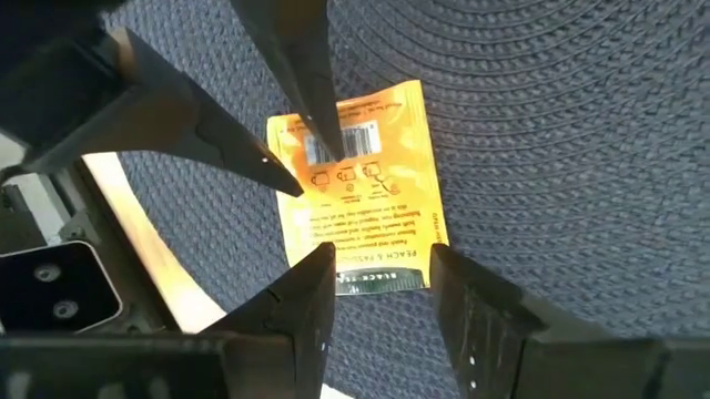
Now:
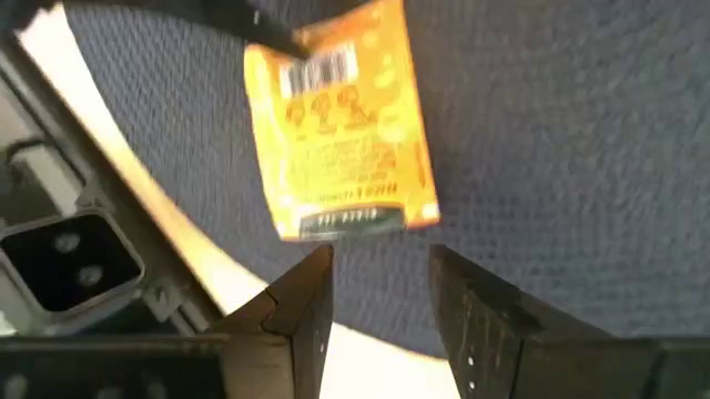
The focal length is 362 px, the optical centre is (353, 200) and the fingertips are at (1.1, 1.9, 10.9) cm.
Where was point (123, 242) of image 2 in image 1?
[105, 275]
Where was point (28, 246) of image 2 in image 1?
[9, 274]
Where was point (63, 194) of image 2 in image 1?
[50, 222]
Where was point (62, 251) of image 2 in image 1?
[42, 279]
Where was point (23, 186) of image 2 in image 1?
[12, 212]
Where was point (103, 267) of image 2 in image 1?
[80, 303]
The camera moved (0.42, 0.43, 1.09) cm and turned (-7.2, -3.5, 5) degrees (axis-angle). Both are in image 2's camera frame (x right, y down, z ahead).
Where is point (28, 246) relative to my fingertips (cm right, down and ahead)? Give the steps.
Match in image 1: (9, 274)
Lens distortion: small
Without the rotation = (9, 274) rotated by (7.2, 3.5, -5) degrees = (61, 251)
Shift in x = 61 − 28 = 33 px
Pixels from centre = 61 − 353 = -292 px
Depth = (focal length × move right − pixels from centre × move ahead) ÷ shift = (362 × 0.42 − (-292) × 1.09) ÷ 33 = (152.04 − (-318.28)) ÷ 33 = 470.32 ÷ 33 = 14.3 cm
Right of the camera ≈ -13.0 cm
Down from the camera ≈ 1.8 cm
Offset = (right, down, depth) − fingertips = (-13.0, 1.8, 14.3) − (1.1, 1.9, 10.9) = (-14.1, -0.1, 3.4) cm
Would the fingertips close on that exact spot? no
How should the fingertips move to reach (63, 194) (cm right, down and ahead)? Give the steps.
Match in image 1: (50, 222)
Lens distortion: small
Without the rotation = (50, 222) rotated by (7.2, 3.5, -5) degrees = (88, 201)
Shift in x = 88 − 63 = 25 px
Pixels from centre = 88 − 353 = -265 px
Depth = (focal length × move right − pixels from centre × move ahead) ÷ shift = (362 × 0.42 − (-265) × 1.09) ÷ 25 = (152.04 − (-288.85)) ÷ 25 = 440.89 ÷ 25 = 17.6 cm
Right of the camera ≈ -14.3 cm
Down from the camera ≈ -0.3 cm
Offset = (right, down, depth) − fingertips = (-14.3, -0.3, 17.6) − (1.1, 1.9, 10.9) = (-15.4, -2.2, 6.7) cm
Would the fingertips close on that exact spot? no
